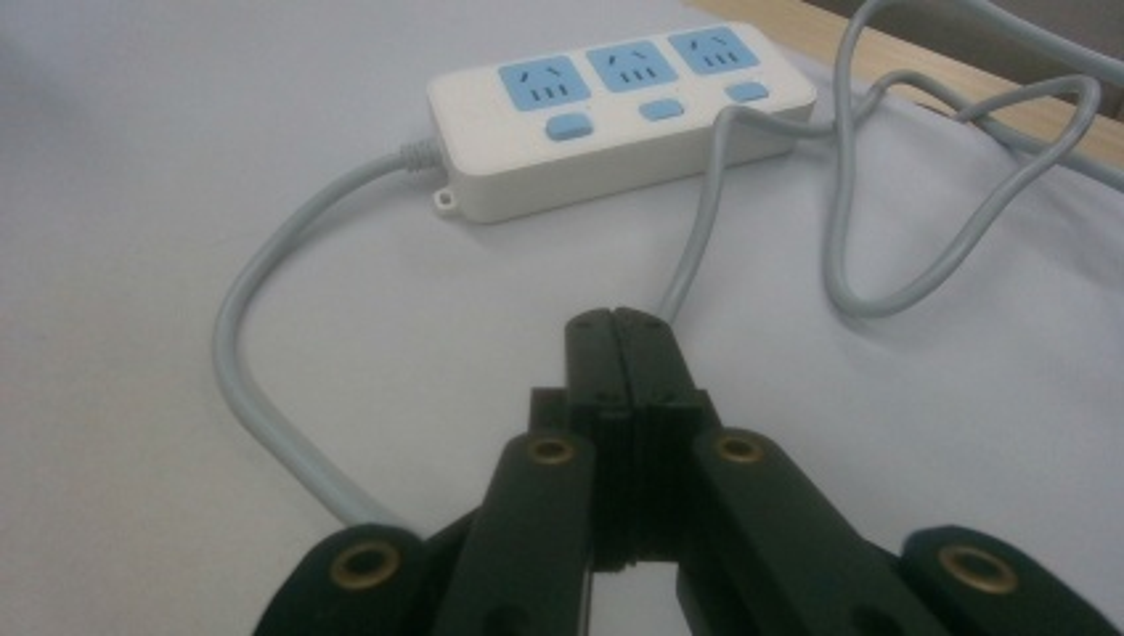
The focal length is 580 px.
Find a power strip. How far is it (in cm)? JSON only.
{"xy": [621, 112], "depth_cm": 24.4}
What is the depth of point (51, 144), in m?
0.272
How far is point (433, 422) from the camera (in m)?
0.196
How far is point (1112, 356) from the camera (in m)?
0.215
